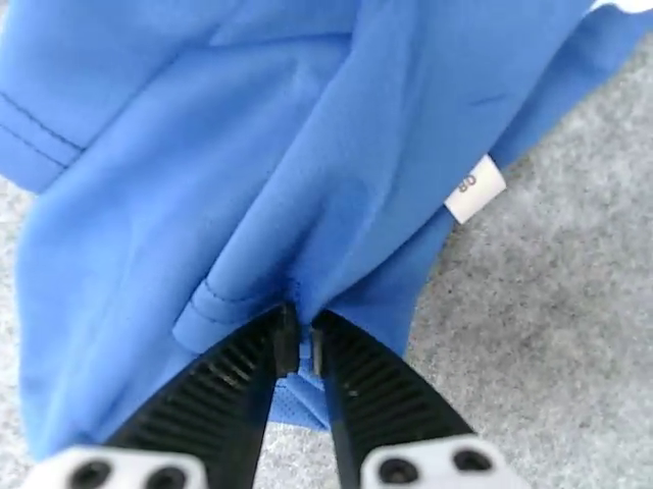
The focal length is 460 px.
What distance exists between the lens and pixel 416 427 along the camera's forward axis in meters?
0.08

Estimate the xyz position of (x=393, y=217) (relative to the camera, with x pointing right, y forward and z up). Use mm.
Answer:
(20, 119, 6)

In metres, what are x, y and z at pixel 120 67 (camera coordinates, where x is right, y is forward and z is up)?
(-0.046, 0.111, 0.041)

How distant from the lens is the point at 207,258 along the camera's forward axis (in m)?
0.12

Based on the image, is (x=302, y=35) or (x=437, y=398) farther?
(x=302, y=35)

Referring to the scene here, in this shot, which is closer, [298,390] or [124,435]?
[124,435]

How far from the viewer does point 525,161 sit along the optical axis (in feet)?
0.42

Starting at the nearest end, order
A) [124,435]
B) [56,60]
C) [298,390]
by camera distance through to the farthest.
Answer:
[124,435] < [56,60] < [298,390]

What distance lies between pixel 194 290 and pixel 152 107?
4.7 centimetres

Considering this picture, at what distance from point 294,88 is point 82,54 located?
5.0 centimetres

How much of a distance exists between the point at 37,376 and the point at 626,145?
173mm

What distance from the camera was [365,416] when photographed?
88 millimetres

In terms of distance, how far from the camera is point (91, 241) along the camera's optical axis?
0.401 feet

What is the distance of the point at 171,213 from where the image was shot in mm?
118

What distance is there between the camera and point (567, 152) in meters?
0.13

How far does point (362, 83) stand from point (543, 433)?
0.12m

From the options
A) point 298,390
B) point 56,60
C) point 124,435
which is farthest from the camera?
point 298,390

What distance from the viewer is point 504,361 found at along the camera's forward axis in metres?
0.14

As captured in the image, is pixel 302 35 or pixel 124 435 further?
pixel 302 35

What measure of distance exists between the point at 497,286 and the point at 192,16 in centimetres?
10.8

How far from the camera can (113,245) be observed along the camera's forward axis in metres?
0.12

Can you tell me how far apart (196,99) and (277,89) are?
0.064 ft

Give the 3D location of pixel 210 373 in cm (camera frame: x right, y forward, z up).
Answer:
(-2.2, 9.8, -2.8)
